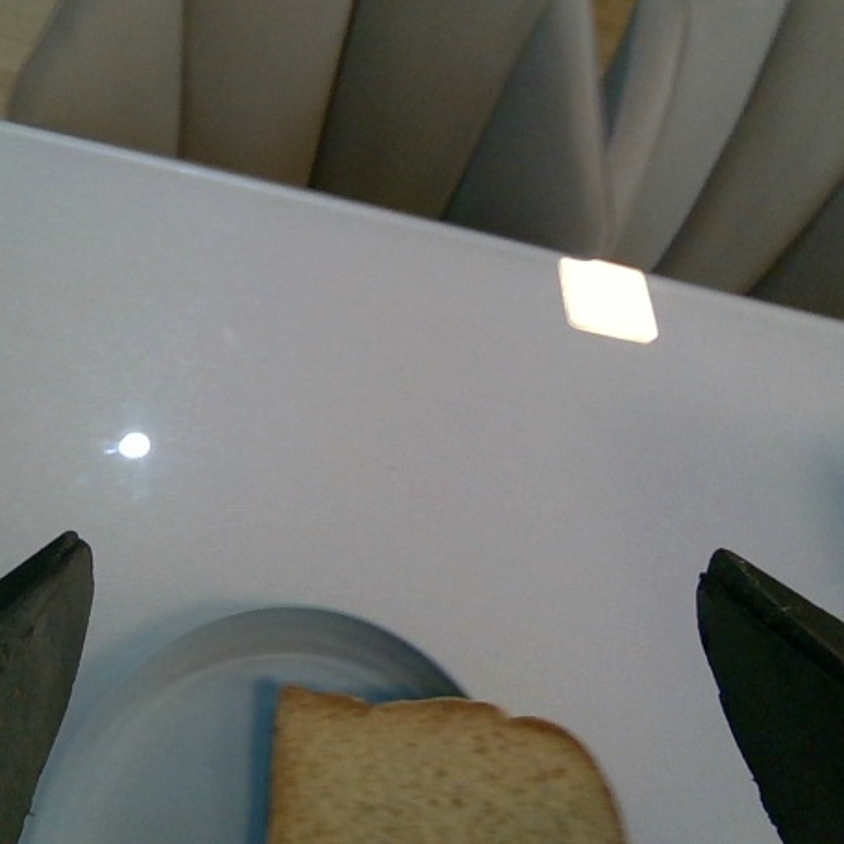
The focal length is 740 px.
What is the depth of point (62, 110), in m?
0.530
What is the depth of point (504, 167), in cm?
62.0
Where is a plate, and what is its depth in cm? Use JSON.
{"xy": [167, 761], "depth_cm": 29.8}
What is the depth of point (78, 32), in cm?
51.4
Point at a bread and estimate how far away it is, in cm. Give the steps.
Pixel: (422, 770)
Endpoints: (274, 765), (595, 765)
Apparent span = 595 − 274 = 321 px
True span ≈ 13.3 cm
Distance from the camera = focal length × true span ÷ apparent span = 740 × 13.3 ÷ 321 = 30.7 cm
